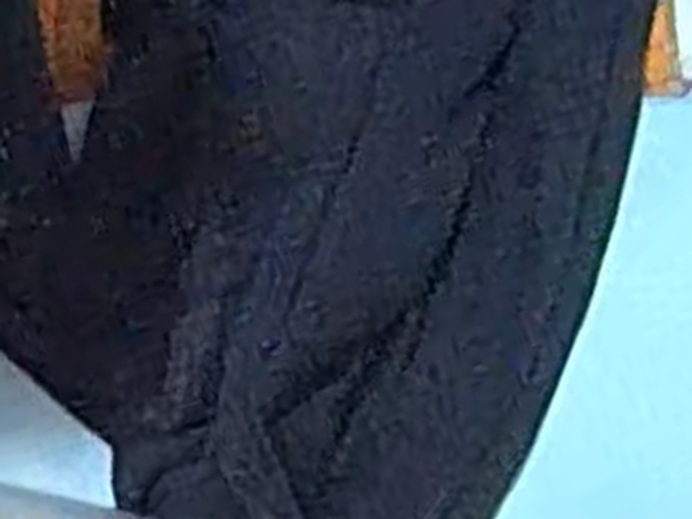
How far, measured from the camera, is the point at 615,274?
1.779ft

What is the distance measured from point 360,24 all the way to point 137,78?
87 mm

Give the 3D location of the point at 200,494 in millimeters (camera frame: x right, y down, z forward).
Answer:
(-50, 81, 499)

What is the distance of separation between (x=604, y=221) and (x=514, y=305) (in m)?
0.048

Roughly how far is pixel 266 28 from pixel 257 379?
0.446 feet

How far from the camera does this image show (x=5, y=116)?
524 millimetres

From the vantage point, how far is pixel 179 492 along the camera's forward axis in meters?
0.500

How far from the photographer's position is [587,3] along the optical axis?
0.561 m

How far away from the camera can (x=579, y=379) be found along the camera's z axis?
20.95 inches

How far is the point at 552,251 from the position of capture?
53.7cm

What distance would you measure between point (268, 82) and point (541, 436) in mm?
164

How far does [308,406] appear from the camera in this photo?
0.512m

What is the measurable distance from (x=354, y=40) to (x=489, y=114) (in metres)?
0.058

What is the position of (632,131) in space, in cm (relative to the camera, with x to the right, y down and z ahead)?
(10.8, -4.8, 55.2)

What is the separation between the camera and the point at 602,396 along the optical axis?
533 mm

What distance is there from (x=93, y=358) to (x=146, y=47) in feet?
0.396

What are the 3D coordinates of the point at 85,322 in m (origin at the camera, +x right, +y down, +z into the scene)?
(-0.094, 0.023, 0.521)

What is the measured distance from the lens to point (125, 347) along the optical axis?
0.517 meters
